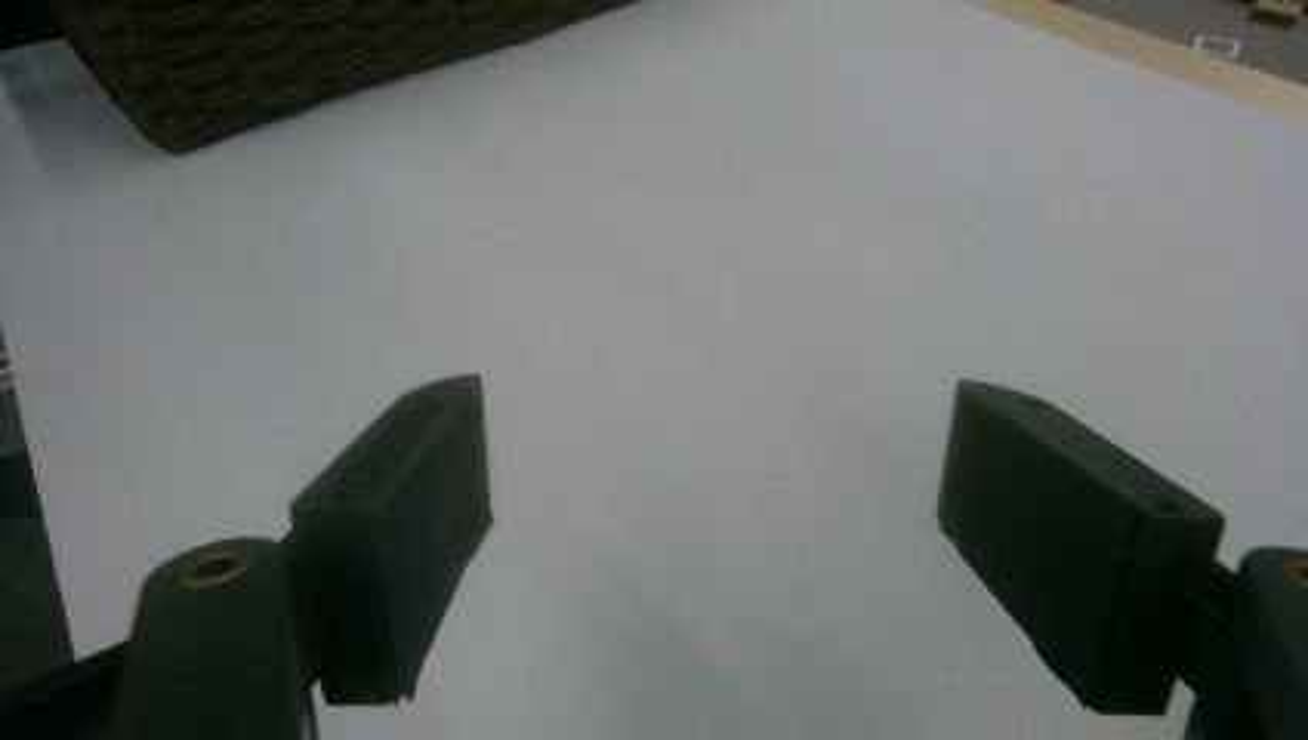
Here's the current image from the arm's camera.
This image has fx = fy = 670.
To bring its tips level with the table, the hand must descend eight centimetres.
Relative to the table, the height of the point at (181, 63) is four centimetres.
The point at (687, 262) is zero centimetres above the table.
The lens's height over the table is seventeen centimetres.
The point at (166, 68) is four centimetres above the table.
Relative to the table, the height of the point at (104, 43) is five centimetres.
